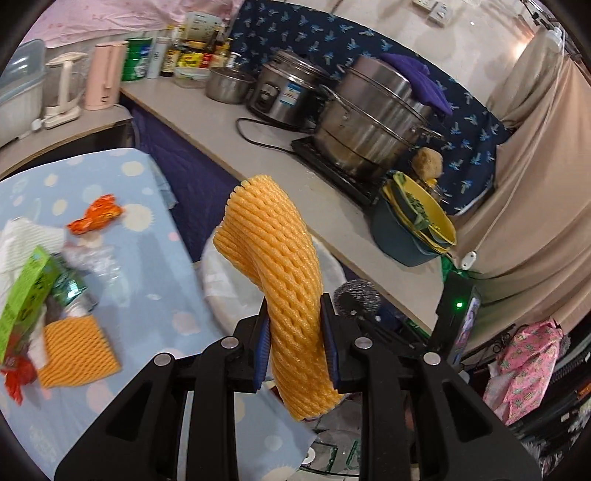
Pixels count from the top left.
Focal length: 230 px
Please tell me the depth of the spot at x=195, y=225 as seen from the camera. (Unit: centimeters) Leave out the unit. 73.2
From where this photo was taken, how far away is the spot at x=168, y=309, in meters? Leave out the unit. 0.256
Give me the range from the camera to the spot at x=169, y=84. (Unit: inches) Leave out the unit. 25.0
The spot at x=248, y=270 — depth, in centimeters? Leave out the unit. 13.1
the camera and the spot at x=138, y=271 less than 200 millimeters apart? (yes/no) no
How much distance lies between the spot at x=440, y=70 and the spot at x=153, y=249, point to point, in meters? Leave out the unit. 1.022
